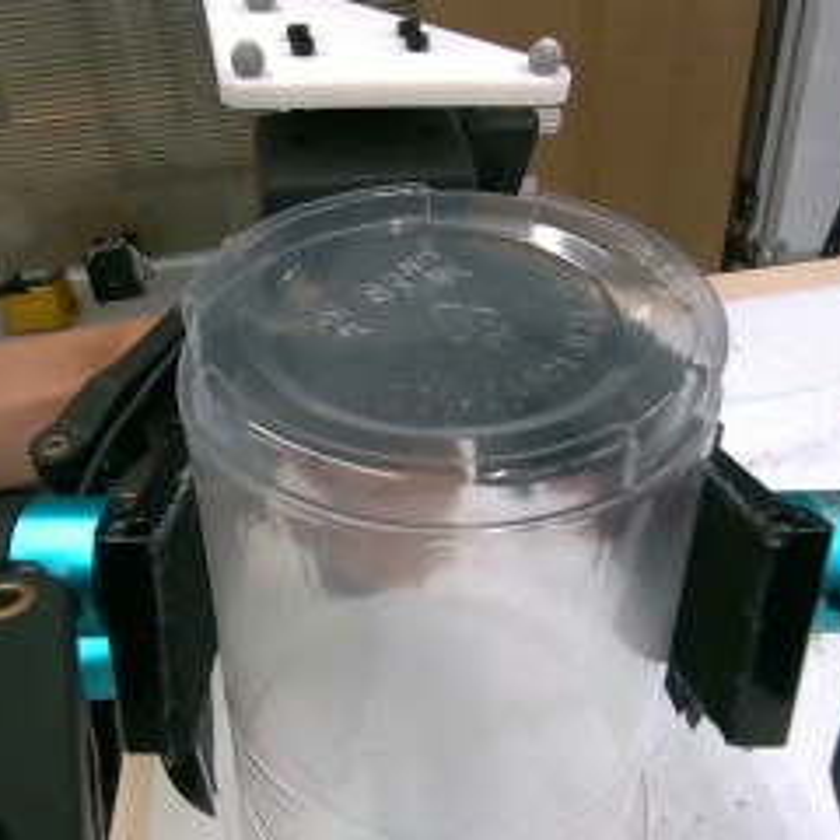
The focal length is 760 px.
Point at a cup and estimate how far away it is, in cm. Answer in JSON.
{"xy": [446, 526], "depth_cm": 6.7}
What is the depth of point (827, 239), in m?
1.13
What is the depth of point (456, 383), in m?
0.07
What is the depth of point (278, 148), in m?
0.16
